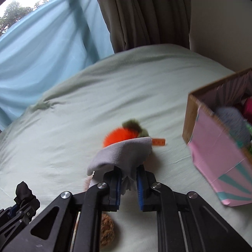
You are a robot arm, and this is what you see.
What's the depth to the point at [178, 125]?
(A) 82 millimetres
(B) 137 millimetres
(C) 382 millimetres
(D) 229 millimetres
(D)
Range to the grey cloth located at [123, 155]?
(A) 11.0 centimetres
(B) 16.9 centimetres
(A)
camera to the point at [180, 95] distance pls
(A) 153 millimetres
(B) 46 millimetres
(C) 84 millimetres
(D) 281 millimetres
(D)
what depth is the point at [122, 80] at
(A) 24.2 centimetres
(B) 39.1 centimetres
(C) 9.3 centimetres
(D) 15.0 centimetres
(B)
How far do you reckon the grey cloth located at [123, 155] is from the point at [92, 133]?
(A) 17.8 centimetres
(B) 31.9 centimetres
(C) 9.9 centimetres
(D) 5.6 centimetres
(A)
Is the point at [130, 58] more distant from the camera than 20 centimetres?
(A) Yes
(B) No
(A)
